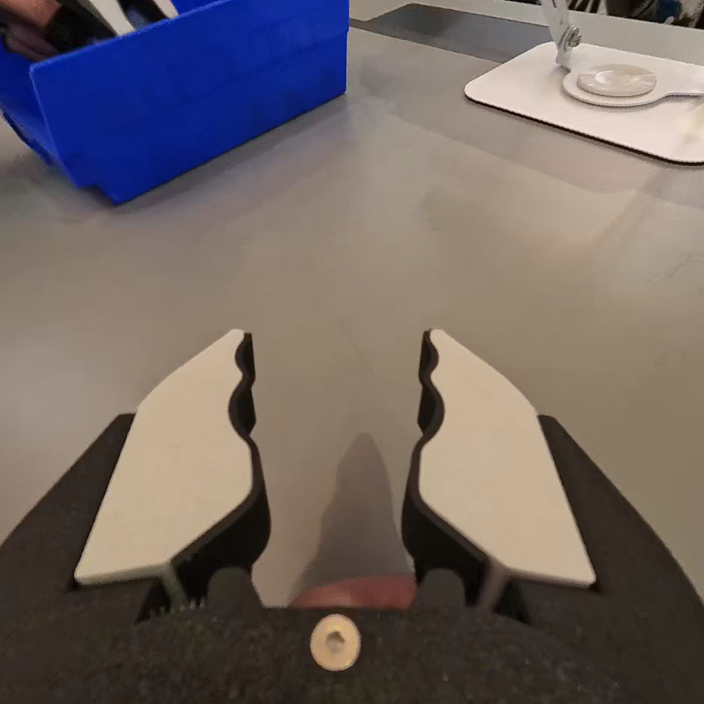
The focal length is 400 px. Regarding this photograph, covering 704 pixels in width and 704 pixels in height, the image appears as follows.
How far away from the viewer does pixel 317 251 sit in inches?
10.99

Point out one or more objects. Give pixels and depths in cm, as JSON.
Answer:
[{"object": "blue bin", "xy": [193, 90], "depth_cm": 32.1}, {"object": "grey table", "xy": [380, 246], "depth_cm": 27.6}]

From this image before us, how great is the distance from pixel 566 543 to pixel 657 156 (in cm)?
35.8

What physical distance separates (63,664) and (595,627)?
0.069 meters

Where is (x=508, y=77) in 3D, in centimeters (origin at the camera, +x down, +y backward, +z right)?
(-27.2, -41.4, 15.5)

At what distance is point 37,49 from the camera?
0.327 metres

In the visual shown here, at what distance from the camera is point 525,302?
236mm

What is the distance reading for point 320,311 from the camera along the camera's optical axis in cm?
24.4

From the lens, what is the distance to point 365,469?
0.596ft

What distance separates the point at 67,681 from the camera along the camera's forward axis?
0.044 meters

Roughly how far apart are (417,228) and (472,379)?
0.206m

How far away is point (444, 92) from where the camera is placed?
0.415 metres

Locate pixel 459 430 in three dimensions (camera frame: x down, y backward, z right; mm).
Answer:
(17, -87, 23)

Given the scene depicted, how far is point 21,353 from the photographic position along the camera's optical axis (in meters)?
0.240
